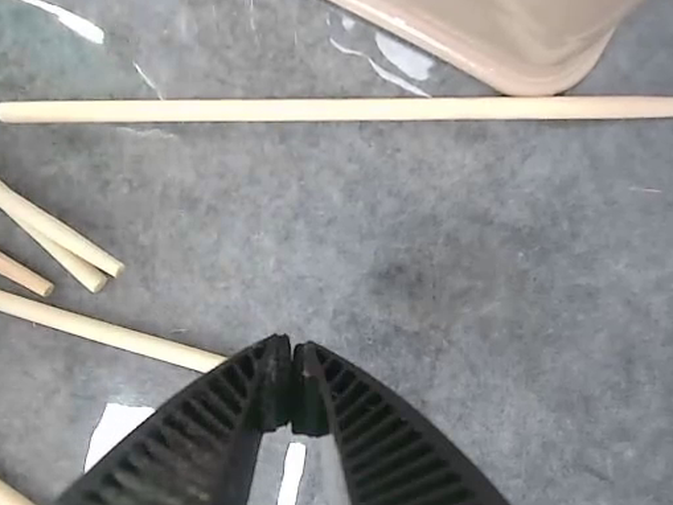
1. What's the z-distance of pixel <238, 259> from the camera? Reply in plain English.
Relative to the camera, pixel <238, 259> sits at a depth of 169 mm.
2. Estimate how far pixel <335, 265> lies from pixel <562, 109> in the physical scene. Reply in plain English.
Pixel <335, 265> lies at a distance from pixel <562, 109> of about 72 mm.
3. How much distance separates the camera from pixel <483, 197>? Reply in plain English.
Seen from the camera, pixel <483, 197> lies at a depth of 164 mm.
